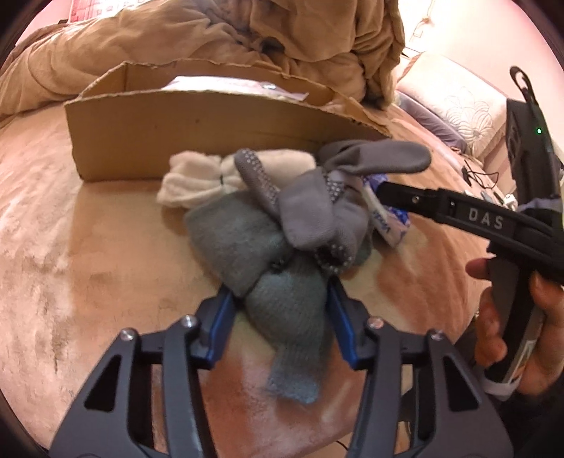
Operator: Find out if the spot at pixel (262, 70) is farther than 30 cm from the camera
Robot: No
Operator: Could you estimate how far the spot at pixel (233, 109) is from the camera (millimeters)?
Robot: 108 mm
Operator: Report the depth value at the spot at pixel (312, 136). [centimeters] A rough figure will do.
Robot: 14 cm
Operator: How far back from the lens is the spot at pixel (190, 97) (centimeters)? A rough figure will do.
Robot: 9 cm
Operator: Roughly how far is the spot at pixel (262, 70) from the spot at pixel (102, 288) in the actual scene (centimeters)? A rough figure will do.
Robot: 24 cm
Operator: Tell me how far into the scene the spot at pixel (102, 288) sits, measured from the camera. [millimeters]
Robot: 84 mm
